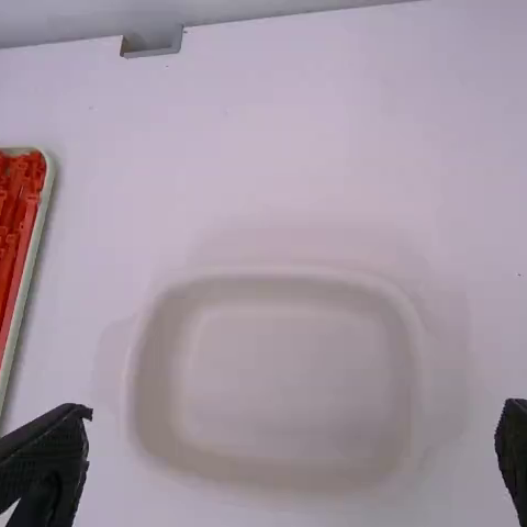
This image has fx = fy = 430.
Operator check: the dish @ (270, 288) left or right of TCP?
left
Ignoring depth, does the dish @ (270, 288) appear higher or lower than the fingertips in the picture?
Higher
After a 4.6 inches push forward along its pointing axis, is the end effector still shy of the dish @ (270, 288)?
Yes
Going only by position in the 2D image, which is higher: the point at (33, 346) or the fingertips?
The point at (33, 346)
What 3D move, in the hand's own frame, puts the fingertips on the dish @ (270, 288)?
0.7 inches left, 2.9 inches down, 7.8 inches forward
